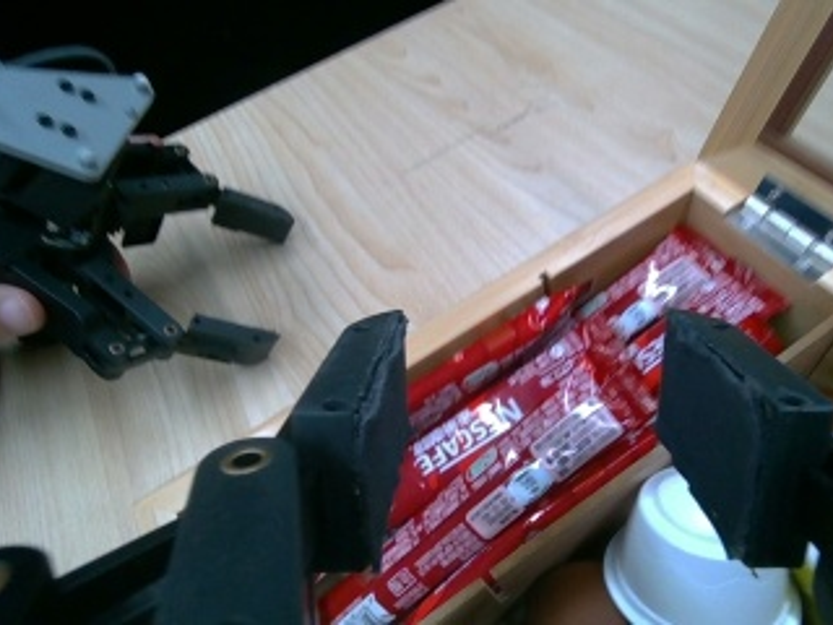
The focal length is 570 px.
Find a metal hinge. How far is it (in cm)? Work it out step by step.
Pixel: (779, 220)
Edges: (773, 254), (809, 206)
Apparent size = √((809 - 773)² + (254 - 206)²) = 60 px
True size ≈ 2.0 cm
Distance = focal length × true size / apparent size = 570 × 2.0 / 60 = 19.0 cm
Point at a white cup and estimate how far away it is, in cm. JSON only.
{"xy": [675, 582], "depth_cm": 14.6}
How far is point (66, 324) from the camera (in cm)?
22.6
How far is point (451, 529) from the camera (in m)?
0.170
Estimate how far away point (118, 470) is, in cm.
26.2
